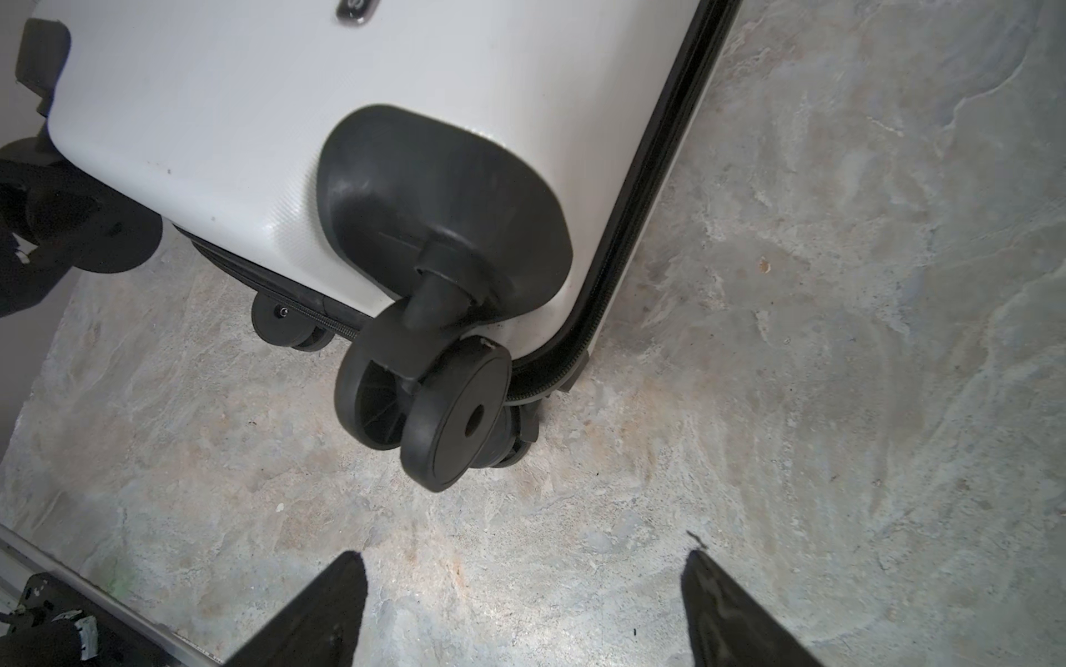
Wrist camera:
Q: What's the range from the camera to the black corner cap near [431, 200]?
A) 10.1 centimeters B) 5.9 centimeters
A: A
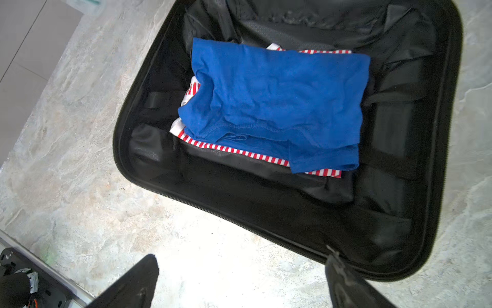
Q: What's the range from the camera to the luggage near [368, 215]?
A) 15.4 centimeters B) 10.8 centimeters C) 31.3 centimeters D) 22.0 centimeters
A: D
